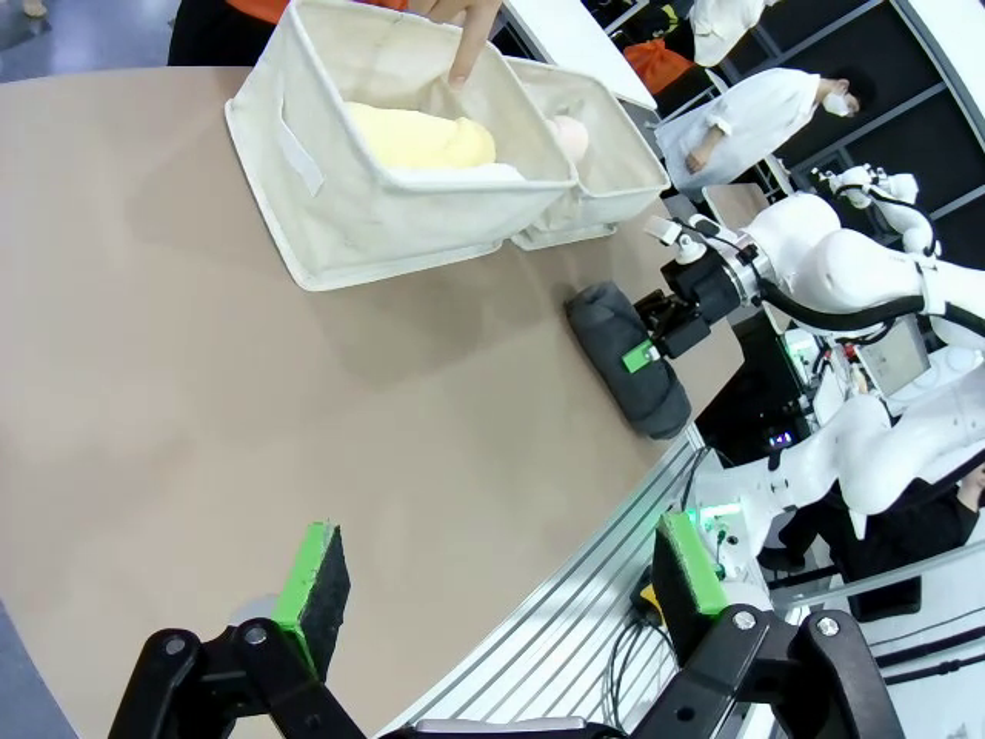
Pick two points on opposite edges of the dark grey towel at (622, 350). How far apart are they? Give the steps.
Physical span ≈ 21.3 cm
Edges: (584, 289), (675, 434)
Span in the image = √((675 - 584)² + (434 - 289)²) = 171 px
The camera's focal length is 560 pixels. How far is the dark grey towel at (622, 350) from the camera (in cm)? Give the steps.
Depth = focal length × physical span / span in the image = 560 × 21.3 / 171 = 69.8 cm
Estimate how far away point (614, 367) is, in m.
0.656
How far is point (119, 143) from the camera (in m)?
0.360
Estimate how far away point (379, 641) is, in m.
0.370
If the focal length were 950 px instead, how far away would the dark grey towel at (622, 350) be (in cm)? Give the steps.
Depth = focal length × physical span / span in the image = 950 × 21.3 / 171 = 118.3 cm
